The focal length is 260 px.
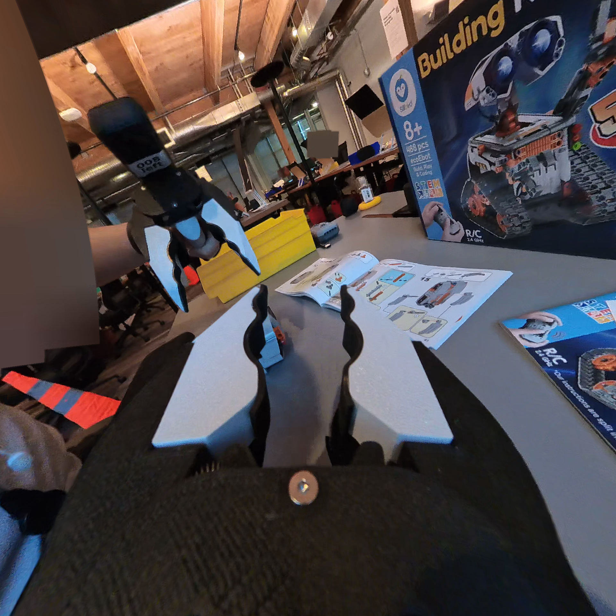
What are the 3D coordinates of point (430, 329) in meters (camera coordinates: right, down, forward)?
(0.114, 0.019, 0.239)

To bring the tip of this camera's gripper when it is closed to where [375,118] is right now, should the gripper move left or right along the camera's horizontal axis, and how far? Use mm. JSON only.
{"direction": "right", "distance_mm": 592}

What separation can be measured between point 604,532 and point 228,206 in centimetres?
34.6

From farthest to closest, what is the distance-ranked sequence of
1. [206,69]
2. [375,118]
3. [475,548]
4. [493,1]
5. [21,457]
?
[206,69], [375,118], [21,457], [493,1], [475,548]

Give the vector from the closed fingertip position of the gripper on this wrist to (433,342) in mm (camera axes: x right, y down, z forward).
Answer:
(111, 43, 72)

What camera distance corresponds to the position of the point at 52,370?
75.15 inches

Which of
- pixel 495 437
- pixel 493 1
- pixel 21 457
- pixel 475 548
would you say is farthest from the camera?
pixel 21 457

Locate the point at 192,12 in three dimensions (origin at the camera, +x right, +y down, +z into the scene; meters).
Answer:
(-1.584, -4.030, 3.530)

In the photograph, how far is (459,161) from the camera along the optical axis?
11.19 inches

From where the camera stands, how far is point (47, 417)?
233.7 cm

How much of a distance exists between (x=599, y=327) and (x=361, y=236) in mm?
447

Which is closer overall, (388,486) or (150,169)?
(388,486)

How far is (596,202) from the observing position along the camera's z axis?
0.662 feet

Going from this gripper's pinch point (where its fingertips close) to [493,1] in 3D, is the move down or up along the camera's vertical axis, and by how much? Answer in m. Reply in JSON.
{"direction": "up", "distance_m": 0.212}

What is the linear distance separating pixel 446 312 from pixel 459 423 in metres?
0.207

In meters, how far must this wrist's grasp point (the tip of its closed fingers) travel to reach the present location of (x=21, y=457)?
0.335

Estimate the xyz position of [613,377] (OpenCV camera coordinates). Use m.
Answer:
(0.170, 0.039, 0.144)

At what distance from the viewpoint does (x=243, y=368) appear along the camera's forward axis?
0.082 meters

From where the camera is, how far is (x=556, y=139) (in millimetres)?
201

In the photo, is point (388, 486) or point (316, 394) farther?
point (316, 394)

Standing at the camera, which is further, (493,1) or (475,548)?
(493,1)

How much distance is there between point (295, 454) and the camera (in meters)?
0.195

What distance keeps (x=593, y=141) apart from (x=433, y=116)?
148 mm

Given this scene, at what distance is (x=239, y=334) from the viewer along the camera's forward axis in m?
0.095

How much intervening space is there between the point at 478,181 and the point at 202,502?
35.0 cm

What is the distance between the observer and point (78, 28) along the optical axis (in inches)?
87.76

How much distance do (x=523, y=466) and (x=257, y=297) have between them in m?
0.102
